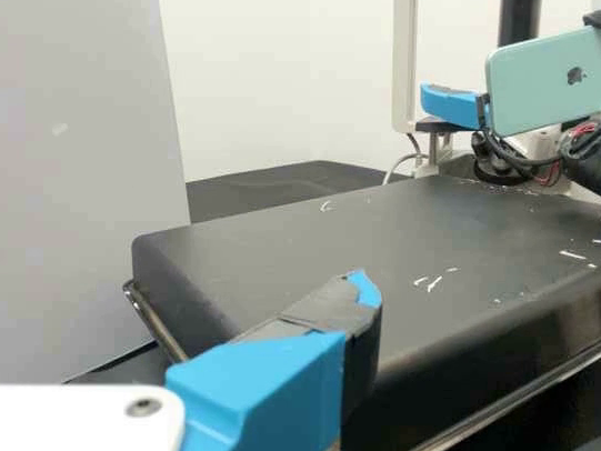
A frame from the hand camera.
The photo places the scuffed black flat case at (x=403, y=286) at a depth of 30 cm.
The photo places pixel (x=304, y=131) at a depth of 145 cm.
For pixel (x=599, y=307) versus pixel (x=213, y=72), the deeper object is pixel (x=213, y=72).
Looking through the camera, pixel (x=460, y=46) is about 102 cm away.
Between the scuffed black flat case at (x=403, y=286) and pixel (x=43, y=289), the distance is 29 cm.
